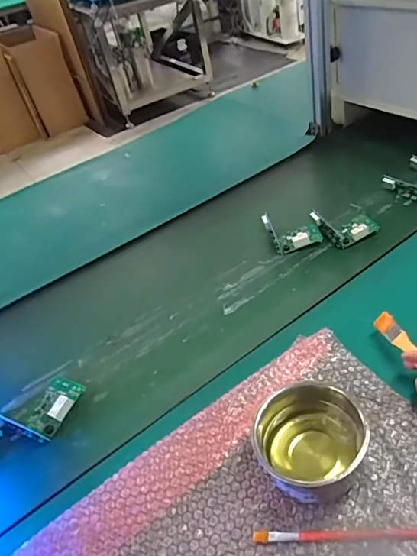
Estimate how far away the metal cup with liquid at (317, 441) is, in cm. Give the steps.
Opposite edges: (310, 381), (310, 502)
Physical size: about 13.8 cm
Apparent size = 502 - 381 = 121 px
Focal length: about 450 px
Depth = focal length * physical size / apparent size = 450 * 13.8 / 121 = 51.3 cm
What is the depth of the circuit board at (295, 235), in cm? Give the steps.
Opposite edges: (263, 224), (323, 238)
Physical size: about 11.6 cm
Apparent size = sqrt((323 - 263)^2 + (238 - 224)^2) = 62 px
Depth = focal length * physical size / apparent size = 450 * 11.6 / 62 = 84.2 cm
